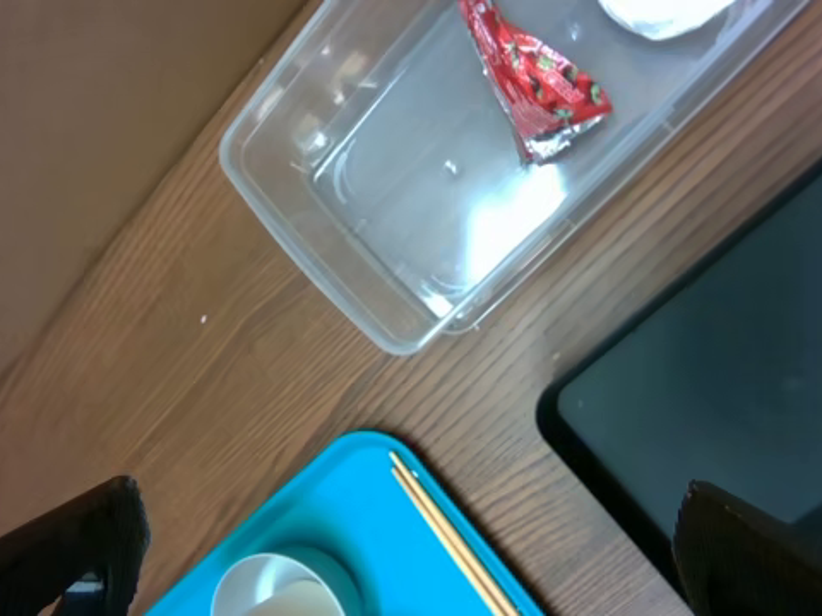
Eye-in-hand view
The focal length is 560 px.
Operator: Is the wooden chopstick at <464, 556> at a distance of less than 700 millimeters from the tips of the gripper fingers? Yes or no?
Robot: Yes.
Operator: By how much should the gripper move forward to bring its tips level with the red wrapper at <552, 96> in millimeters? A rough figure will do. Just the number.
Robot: 314
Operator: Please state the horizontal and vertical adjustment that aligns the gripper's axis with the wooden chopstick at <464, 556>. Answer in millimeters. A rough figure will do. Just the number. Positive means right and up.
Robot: 40, -262
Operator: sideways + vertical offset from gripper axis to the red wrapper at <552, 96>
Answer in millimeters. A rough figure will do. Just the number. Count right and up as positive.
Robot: 92, 45
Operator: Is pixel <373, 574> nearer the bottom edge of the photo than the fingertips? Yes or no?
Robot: Yes.
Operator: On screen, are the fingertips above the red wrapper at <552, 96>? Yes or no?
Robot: No.
